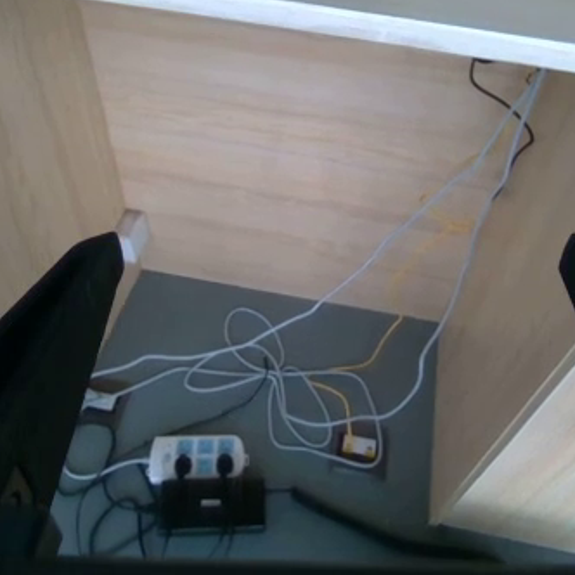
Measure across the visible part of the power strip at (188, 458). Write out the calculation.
Real span ~ 18.8 cm
Endpoints: (148, 462), (247, 454)
Span in pixels = sqrt((247 - 148)**2 + (462 - 454)**2) = 99 px
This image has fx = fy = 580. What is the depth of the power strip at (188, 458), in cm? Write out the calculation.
Distance from the camera = focal length * real span / span in pixels = 580 * 18.8 / 99 = 110.1 cm
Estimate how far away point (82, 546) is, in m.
1.05
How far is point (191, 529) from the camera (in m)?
1.05
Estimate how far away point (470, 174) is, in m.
1.02
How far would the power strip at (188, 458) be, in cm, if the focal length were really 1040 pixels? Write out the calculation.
Distance from the camera = focal length * real span / span in pixels = 1040 * 18.8 / 99 = 197.5 cm
